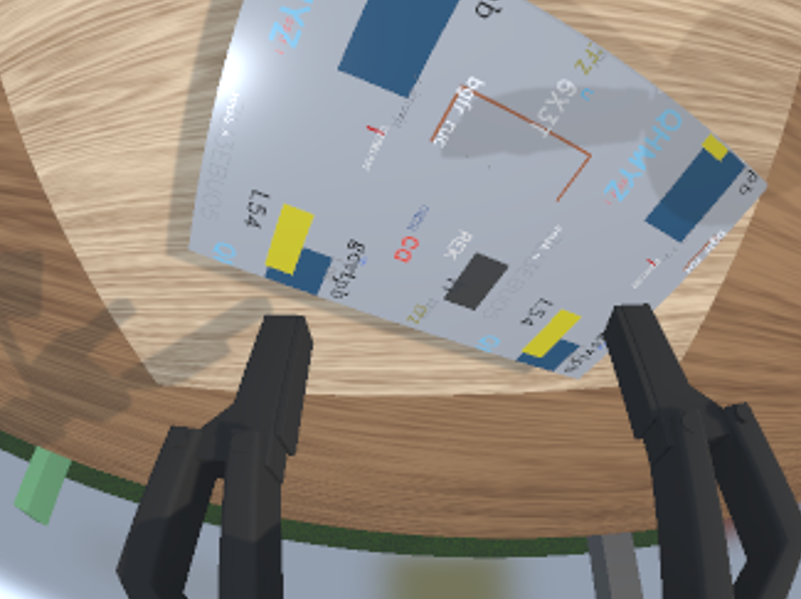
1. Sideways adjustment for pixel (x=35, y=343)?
left by 0.335 m
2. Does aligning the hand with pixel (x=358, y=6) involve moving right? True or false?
false
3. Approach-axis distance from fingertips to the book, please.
0.075 m
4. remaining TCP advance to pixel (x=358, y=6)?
0.079 m
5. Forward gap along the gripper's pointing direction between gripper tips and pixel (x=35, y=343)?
0.094 m
